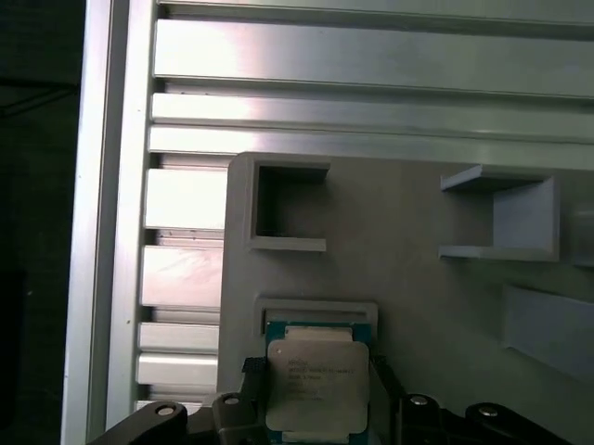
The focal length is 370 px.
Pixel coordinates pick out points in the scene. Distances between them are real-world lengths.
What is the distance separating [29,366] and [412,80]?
122.6 cm

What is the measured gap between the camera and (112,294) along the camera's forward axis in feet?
0.620

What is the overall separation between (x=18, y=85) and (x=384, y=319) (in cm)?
104.3

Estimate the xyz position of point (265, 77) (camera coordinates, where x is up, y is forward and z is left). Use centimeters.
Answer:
(7.8, 19.3, 1.5)

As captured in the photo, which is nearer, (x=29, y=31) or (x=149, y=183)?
(x=149, y=183)

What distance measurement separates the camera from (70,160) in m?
1.028

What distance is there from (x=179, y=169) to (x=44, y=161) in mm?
1066

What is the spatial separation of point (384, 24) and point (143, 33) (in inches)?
5.06

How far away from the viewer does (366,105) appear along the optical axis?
0.639ft

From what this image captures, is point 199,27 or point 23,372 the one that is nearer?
point 199,27

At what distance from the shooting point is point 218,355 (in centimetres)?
18.1

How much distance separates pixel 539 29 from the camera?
0.645 ft

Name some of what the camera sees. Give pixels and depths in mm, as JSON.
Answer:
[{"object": "cpu", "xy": [316, 388], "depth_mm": 150}, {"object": "moulded grey plastic holder tray", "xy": [419, 298], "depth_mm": 184}]

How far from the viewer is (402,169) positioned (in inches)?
7.33

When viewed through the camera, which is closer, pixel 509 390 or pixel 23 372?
pixel 509 390

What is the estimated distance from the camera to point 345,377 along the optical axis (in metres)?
0.150

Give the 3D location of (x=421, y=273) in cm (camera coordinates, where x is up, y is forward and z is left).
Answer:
(-2.4, 18.4, -6.3)

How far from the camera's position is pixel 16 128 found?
1032 millimetres
